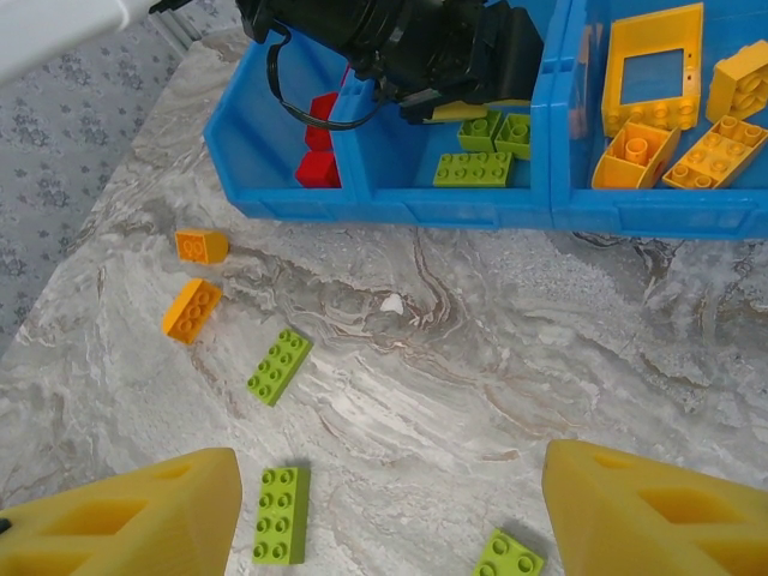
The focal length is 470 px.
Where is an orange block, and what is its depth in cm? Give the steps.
Position in the image: (198, 299)
Edges: (173, 338), (208, 282)
Apparent size = √((208 - 173)² + (338 - 282)²) = 66 px
Physical size ≈ 6.4 cm
Depth = focal length × physical size / apparent size = 470 × 6.4 / 66 = 45.6 cm
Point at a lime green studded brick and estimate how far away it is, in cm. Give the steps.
Position in the image: (283, 498)
Edges: (258, 514), (306, 518)
Apparent size = √((306 - 258)² + (518 - 514)²) = 48 px
Physical size ≈ 3.5 cm
Depth = focal length × physical size / apparent size = 470 × 3.5 / 48 = 34.3 cm
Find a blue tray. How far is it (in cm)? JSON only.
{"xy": [732, 213], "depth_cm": 27.0}
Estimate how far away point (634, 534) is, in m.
0.062
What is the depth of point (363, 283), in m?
0.418
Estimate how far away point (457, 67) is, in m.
0.286
